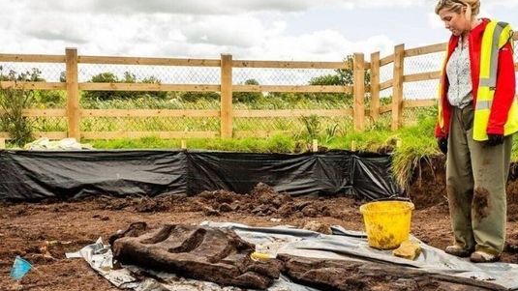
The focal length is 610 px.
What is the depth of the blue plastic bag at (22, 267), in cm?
418.4
